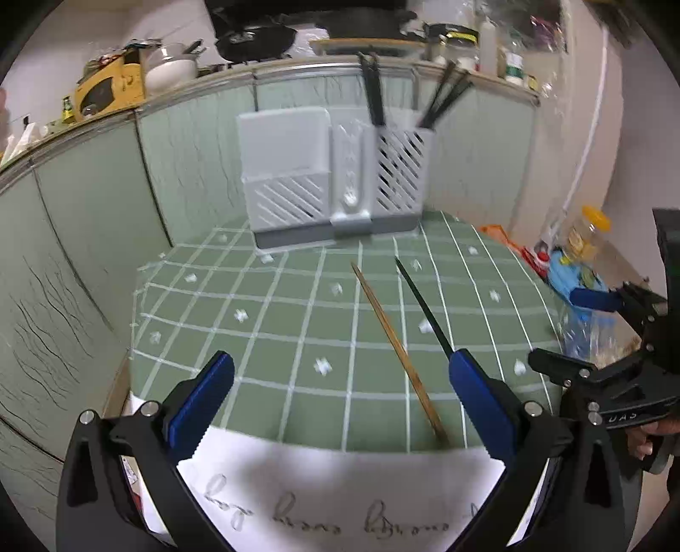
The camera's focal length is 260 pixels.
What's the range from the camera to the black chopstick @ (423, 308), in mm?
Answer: Around 268 mm
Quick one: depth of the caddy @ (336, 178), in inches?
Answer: Around 11.8 in
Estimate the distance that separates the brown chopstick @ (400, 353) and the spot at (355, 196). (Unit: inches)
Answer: Around 7.9 in
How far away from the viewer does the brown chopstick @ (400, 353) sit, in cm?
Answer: Around 22.6 cm
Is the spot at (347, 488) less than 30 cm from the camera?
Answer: Yes
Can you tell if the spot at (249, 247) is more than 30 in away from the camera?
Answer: No
